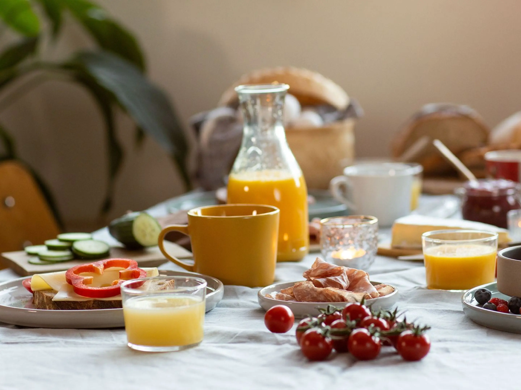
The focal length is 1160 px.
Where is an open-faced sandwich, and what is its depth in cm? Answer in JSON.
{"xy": [89, 285], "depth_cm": 116.4}
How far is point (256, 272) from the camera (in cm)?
129.5
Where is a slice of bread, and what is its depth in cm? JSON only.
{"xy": [91, 304], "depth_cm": 115.2}
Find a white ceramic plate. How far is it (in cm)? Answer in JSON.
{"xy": [315, 306], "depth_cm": 113.8}
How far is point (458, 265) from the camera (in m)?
1.261
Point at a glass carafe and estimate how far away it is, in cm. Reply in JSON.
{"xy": [271, 167], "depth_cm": 144.2}
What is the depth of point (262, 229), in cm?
127.9
